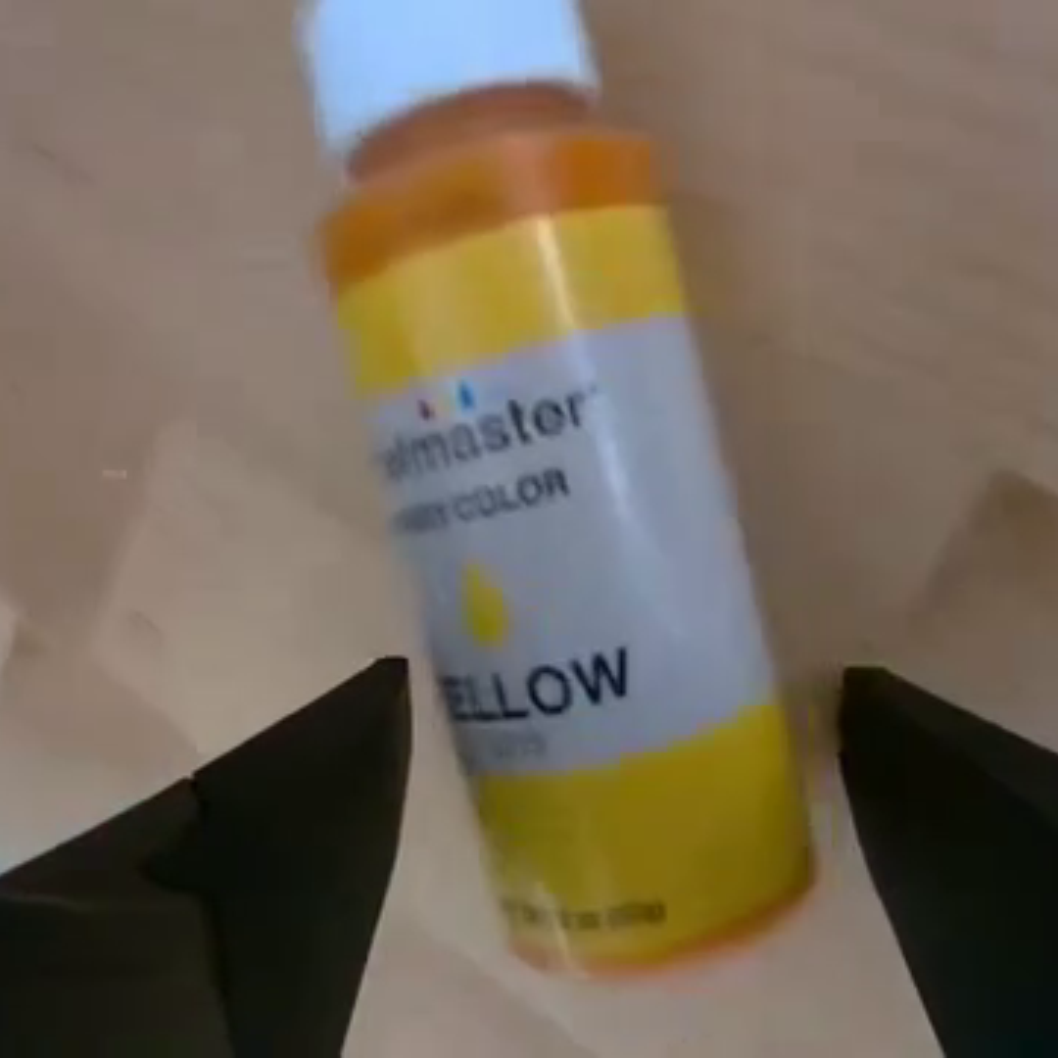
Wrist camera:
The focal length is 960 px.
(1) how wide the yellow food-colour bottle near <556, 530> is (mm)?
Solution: Roughly 29 millimeters.
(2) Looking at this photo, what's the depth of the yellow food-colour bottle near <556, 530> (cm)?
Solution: Roughly 7.8 centimeters.
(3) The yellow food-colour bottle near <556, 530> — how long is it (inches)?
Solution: Roughly 3.0 inches.
